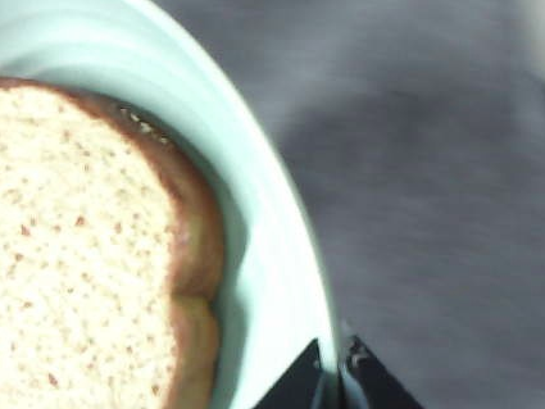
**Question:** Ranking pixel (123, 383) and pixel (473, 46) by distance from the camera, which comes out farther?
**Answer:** pixel (473, 46)

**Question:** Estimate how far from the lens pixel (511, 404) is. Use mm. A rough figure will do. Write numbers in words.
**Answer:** two hundred forty-five millimetres

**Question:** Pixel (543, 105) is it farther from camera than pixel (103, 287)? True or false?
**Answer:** true

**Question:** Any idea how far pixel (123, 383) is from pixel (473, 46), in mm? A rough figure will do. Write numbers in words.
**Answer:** two hundred thirty-seven millimetres

